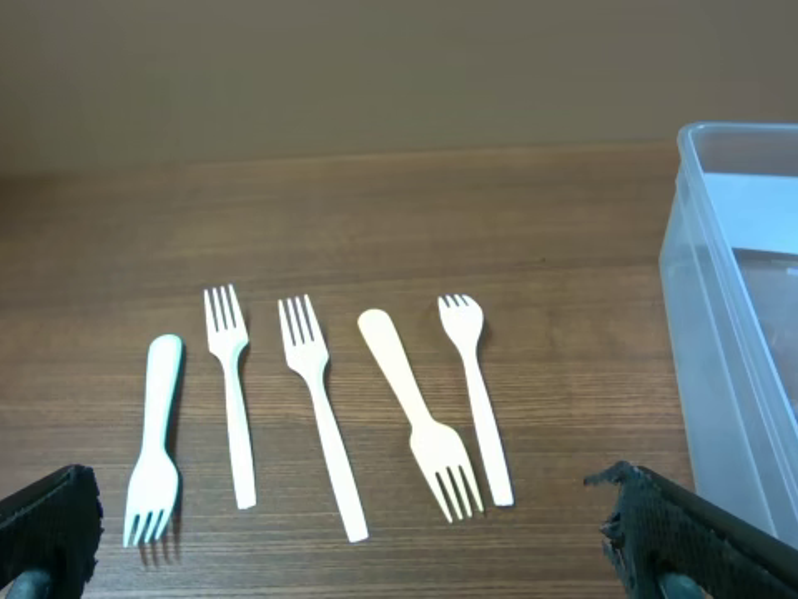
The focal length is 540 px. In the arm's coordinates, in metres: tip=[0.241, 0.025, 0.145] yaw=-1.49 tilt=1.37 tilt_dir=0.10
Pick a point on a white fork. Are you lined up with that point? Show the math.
White fork: at (228, 333)
Where the gripper would land if lowered straight down: below the image
Error right in the image ≈ -0.105 m
Error up in the image ≈ 0.228 m
Image right, in the arm's axes = (cos(yaw), sin(yaw)) = (cos(-1.49), sin(-1.49)) = (0.081, -0.997)
Image up, in the arm's axes = (-sin(yaw), cos(yaw)) = (0.997, 0.081)
Move = error right × image right + error up × image up = -0.105 × (0.081, -0.997) + 0.228 × (0.997, 0.081) = (0.219, 0.123) m
Goal = tip + move = (0.241, 0.025) + (0.219, 0.123) = (0.460, 0.148) m
Length of the move = √(0.219² + 0.123²) = 0.251 m
Lined up (within 0.02 m)? 0.251 ≥ 0.02, so no
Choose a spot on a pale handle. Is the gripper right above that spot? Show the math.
Pale handle: at (376, 323)
Where the gripper would land if lowered straight down: below the image
Error right in the image ≈ -0.001 m
Error up in the image ≈ 0.230 m
Image right, in the arm's axes = (cos(yaw), sin(yaw)) = (cos(-1.49), sin(-1.49)) = (0.081, -0.997)
Image up, in the arm's axes = (-sin(yaw), cos(yaw)) = (0.997, 0.081)
Move = error right × image right + error up × image up = -0.001 × (0.081, -0.997) + 0.230 × (0.997, 0.081) = (0.229, 0.020) m
Goal = tip + move = (0.241, 0.025) + (0.229, 0.020) = (0.470, 0.045) m
Length of the move = √(0.229² + 0.020²) = 0.230 m
Lined up (within 0.02 m)? 0.230 ≥ 0.02, so no
